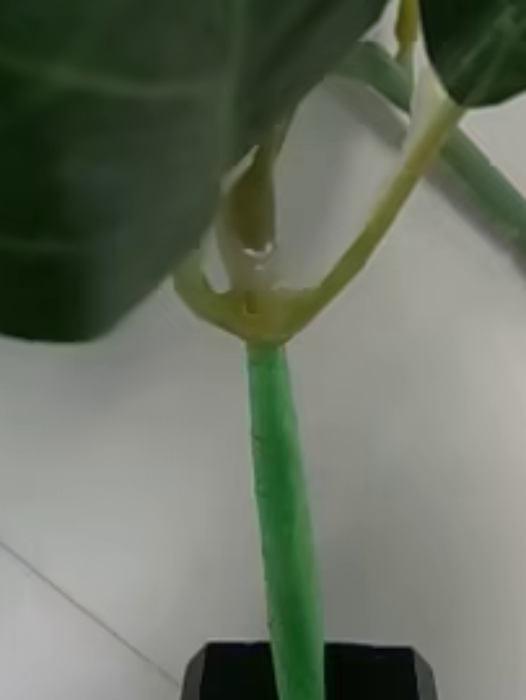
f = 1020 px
> Which is nearer in depth, the spot at (506, 247) or the spot at (53, 646)?
the spot at (53, 646)
